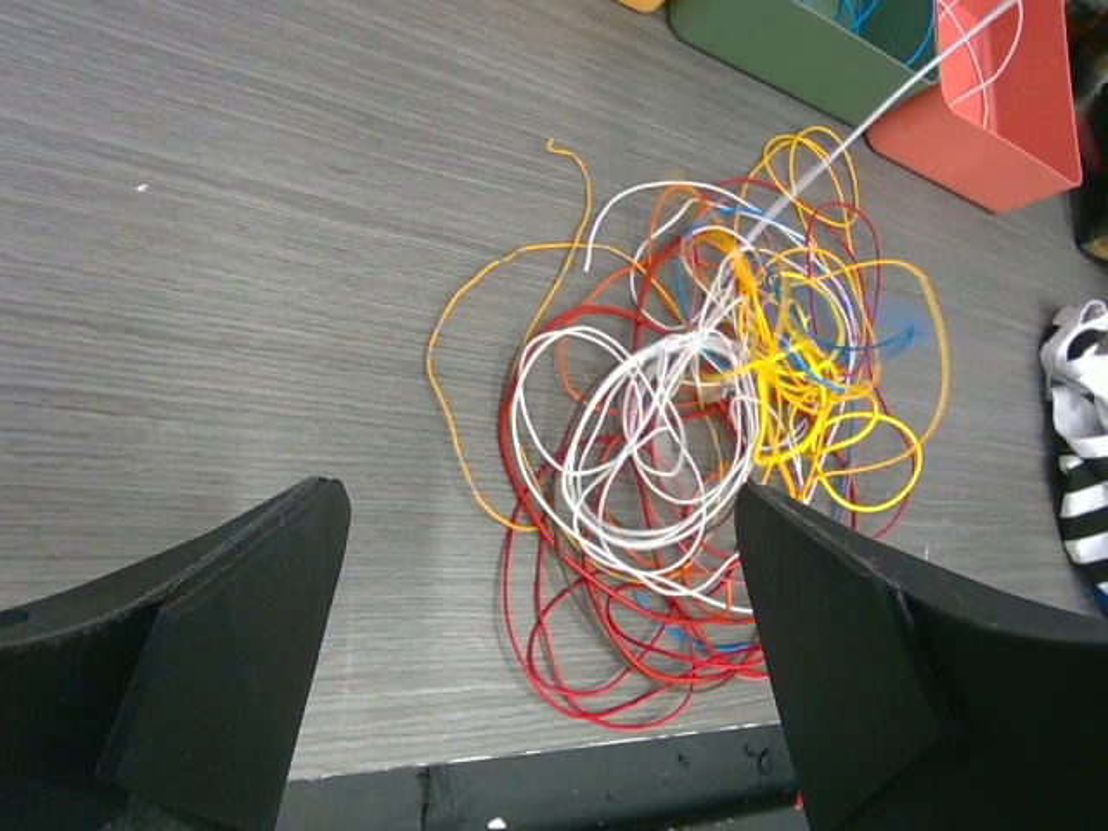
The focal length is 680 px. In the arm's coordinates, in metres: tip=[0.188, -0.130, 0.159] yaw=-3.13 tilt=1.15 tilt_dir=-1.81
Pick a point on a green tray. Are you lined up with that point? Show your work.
Green tray: pixel (783, 42)
Where the gripper would land if lowered straight down: (365, 529)
Gap right in the image ≈ 0.218 m
Gap up in the image ≈ 0.290 m
Image right, in the arm's axes = (cos(yaw), sin(yaw)) = (cos(-3.13), sin(-3.13)) = (-1.000, -0.012)
Image up, in the arm's axes = (-sin(yaw), cos(yaw)) = (0.012, -1.000)
Move = gap right × image right + gap up × image up = 0.218 × (-1.000, -0.012) + 0.290 × (0.012, -1.000) = (-0.215, -0.293) m
Target = tip + move = (0.188, -0.130) + (-0.215, -0.293) = (-0.027, -0.423) m
Length of the move = √((-0.215)² + (-0.293)²) = 0.363 m
Lined up (within 0.02 m)? 0.363 ≥ 0.02, so no
